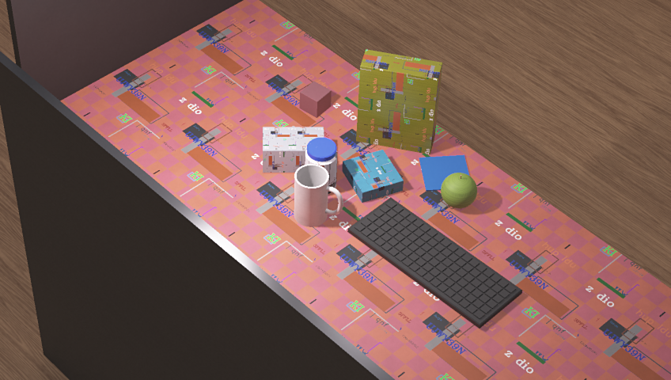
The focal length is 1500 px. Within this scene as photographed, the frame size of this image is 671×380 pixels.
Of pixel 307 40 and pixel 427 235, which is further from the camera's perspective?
pixel 307 40

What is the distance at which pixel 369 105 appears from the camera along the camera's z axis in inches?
125.63

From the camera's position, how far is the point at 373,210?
3.108m

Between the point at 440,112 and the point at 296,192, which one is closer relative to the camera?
the point at 296,192

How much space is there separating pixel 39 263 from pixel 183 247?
76.6cm

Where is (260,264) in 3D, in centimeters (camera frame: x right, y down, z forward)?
(-15.1, 14.9, 301.4)

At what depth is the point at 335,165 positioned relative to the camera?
3105mm

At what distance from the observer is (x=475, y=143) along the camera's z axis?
4457 millimetres

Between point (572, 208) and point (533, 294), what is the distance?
133.9 cm

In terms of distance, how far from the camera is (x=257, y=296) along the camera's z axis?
2.760 metres

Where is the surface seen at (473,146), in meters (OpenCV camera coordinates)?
(0.411, -0.128, 4.447)

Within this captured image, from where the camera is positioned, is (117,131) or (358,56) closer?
(117,131)

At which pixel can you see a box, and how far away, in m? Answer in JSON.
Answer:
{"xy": [398, 101], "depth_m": 3.165}

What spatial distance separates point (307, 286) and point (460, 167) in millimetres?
474

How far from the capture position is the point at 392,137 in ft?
10.631

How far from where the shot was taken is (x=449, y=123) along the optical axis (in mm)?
4517

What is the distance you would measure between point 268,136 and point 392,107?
271mm

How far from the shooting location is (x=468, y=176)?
3.117 metres
